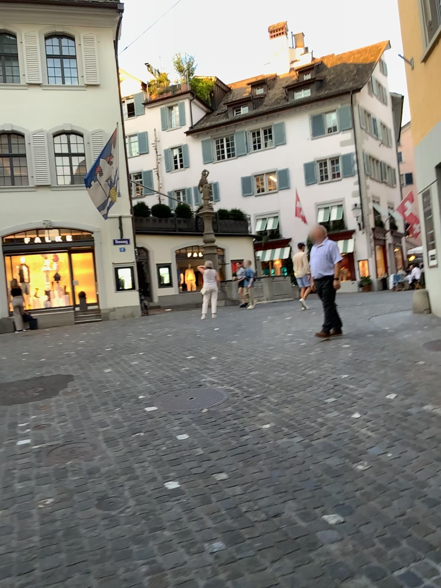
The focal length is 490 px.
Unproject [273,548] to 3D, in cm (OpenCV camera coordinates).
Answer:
(25, 122, 229)

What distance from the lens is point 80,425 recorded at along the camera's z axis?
162 inches

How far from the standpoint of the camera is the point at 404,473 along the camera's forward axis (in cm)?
292

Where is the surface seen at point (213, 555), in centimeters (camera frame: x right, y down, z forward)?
(-3, 123, 225)

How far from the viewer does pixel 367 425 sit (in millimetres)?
3688

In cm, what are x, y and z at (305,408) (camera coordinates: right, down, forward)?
(73, 102, 414)

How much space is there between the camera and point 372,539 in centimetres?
231

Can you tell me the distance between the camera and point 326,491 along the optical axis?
276cm

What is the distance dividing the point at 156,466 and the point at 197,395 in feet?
5.30

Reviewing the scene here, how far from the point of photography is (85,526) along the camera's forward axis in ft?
8.30

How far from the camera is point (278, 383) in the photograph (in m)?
4.96

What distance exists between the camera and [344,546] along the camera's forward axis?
7.45 ft

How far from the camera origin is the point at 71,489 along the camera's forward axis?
294 cm

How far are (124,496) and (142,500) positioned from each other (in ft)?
0.43
